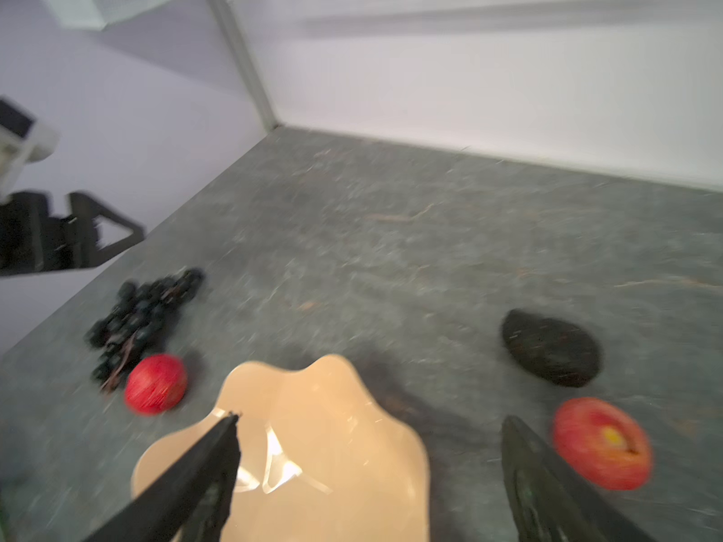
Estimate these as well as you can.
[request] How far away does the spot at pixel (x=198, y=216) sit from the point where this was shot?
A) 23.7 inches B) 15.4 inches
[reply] A)
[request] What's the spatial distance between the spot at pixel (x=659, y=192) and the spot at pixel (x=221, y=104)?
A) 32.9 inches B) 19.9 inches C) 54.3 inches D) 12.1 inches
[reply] A)
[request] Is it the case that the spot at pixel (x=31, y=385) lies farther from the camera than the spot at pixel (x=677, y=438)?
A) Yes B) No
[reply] A)
